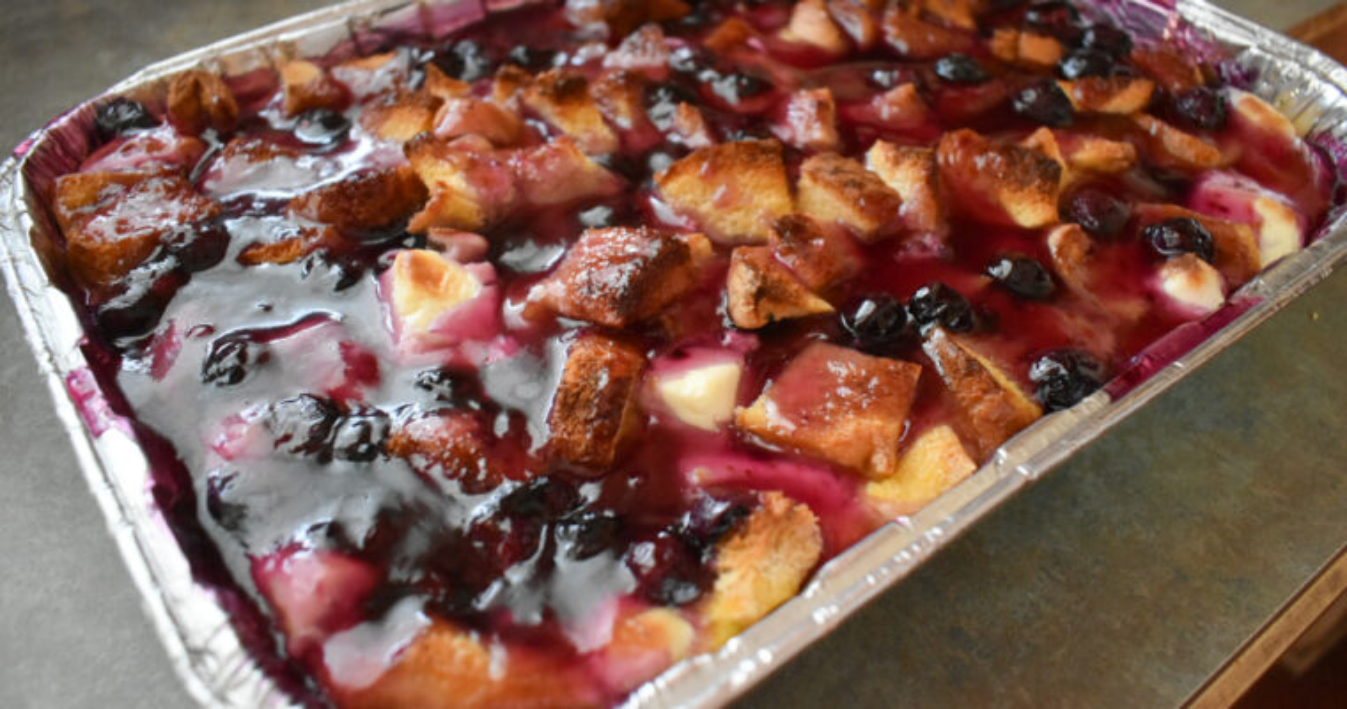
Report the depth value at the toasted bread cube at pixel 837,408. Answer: Approx. 0.282 metres
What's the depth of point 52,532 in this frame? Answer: Approx. 0.313 metres
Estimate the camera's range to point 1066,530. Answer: Approx. 0.312 metres
